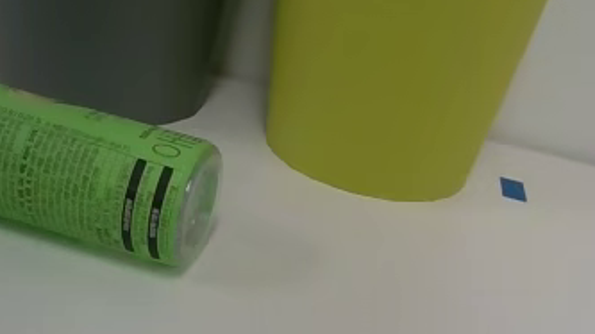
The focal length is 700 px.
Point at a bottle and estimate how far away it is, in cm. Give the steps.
Pixel: (152, 193)
Opposite edges: (32, 225), (65, 105)
Size in the image = √((65 − 32)² + (225 − 105)²) = 124 px
True size ≈ 6.0 cm
Distance from the camera = focal length × true size ÷ size in the image = 700 × 6.0 ÷ 124 = 33.9 cm
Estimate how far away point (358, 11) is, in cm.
40.7
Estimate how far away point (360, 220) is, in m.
0.440
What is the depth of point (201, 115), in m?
0.534
